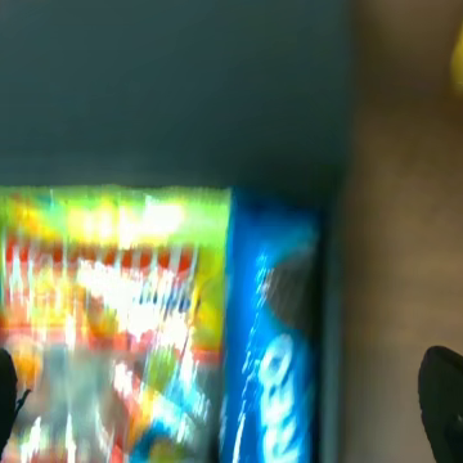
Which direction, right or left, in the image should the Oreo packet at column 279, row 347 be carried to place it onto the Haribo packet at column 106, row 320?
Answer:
left
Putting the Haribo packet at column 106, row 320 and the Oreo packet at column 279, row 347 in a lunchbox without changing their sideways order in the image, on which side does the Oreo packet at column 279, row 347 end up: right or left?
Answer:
right
